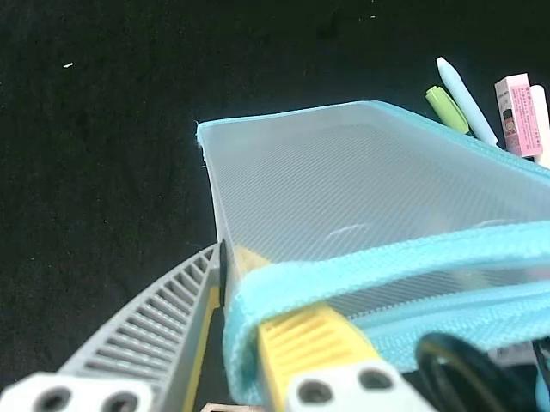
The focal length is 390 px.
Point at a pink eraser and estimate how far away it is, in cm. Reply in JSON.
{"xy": [522, 136], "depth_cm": 28.6}
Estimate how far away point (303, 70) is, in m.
0.288
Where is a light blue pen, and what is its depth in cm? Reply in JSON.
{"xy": [451, 79], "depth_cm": 28.8}
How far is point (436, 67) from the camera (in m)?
0.289
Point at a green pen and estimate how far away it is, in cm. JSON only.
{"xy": [443, 105], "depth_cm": 29.0}
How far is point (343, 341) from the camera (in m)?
0.088
